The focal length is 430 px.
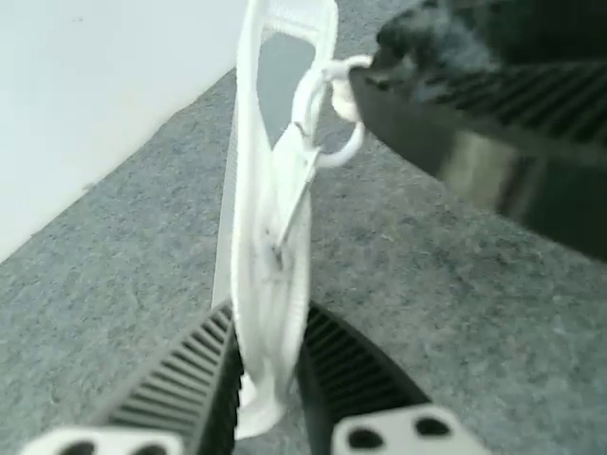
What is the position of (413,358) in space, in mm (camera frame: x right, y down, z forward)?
(60, 68, 231)

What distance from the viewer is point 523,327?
22.5 centimetres

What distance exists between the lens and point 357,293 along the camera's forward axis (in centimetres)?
25.8

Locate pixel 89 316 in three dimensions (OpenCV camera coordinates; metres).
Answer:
(-0.150, 0.059, 0.303)

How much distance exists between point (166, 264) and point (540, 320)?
0.780 feet

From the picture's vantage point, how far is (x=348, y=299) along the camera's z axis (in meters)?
0.258

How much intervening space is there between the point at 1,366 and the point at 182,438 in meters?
0.304

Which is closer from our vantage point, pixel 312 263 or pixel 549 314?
pixel 549 314

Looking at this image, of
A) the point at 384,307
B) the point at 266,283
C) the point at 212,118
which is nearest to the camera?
the point at 266,283

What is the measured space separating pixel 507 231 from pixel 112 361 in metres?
0.260

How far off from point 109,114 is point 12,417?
10.45 inches

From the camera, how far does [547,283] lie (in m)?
0.233

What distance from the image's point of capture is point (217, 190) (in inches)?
13.10

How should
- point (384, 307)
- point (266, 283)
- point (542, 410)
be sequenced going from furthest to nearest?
point (384, 307)
point (542, 410)
point (266, 283)

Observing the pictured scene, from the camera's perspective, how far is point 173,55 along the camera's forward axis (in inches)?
16.27

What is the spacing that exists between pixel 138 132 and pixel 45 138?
8.1cm

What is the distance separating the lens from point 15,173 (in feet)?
1.228

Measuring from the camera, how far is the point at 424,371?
22.7 cm

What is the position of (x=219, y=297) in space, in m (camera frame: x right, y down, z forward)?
(-0.055, 0.043, 0.282)

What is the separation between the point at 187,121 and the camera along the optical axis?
1.262 feet

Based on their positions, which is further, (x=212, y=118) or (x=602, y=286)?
(x=212, y=118)

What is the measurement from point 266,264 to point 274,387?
31 millimetres

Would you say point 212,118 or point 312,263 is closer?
point 312,263
